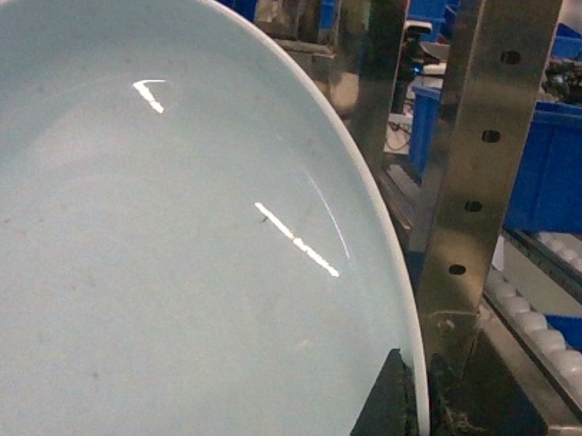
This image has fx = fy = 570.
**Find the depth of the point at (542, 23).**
That's 13.5 in.

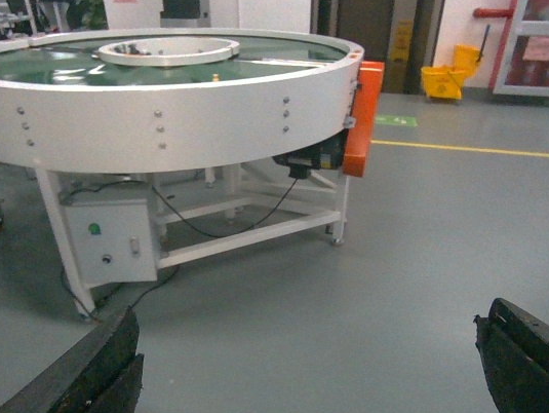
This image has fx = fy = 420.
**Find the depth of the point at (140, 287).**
That's 67.0 in.

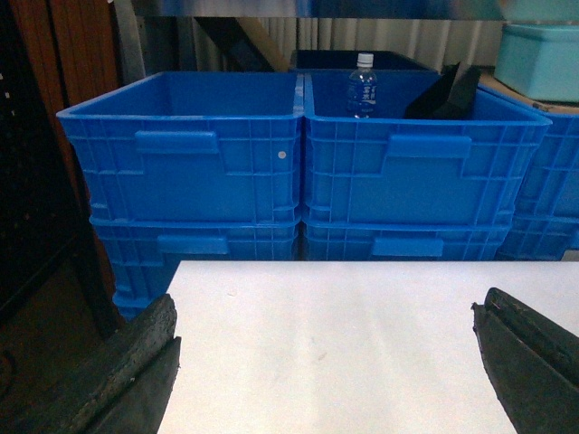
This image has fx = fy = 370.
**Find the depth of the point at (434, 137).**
That's 18.2 in.

